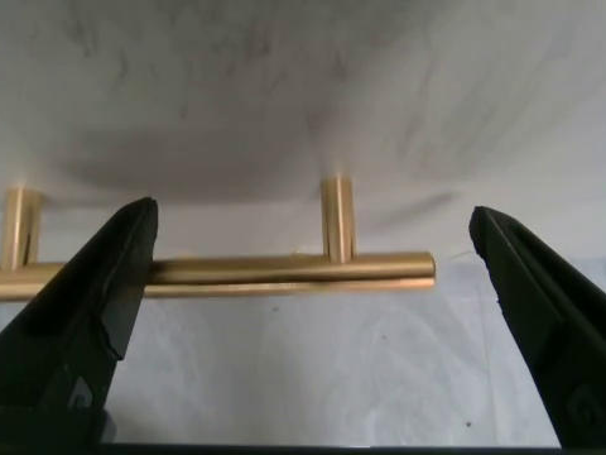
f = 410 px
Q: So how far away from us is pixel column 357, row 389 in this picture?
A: About 48.9 centimeters from the camera.
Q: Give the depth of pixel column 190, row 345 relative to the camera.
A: Estimated at 49.1 centimeters.
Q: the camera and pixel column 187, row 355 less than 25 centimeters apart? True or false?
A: False
